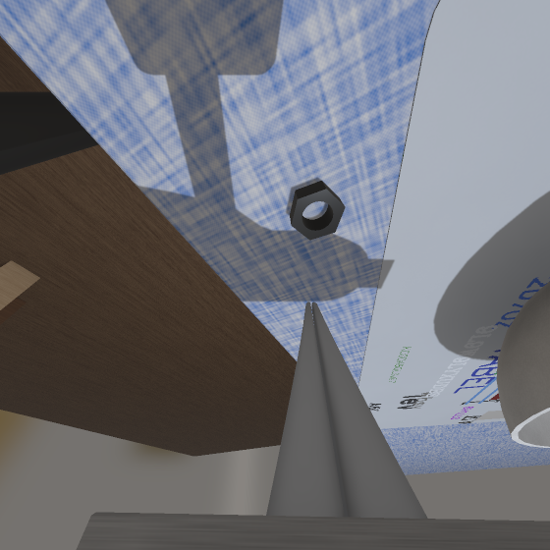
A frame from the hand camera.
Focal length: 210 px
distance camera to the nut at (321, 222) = 9 cm
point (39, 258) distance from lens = 113 cm
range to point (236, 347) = 174 cm
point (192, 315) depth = 146 cm
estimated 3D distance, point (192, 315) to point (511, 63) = 158 cm
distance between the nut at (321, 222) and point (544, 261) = 13 cm
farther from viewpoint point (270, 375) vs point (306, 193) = point (270, 375)
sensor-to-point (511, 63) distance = 6 cm
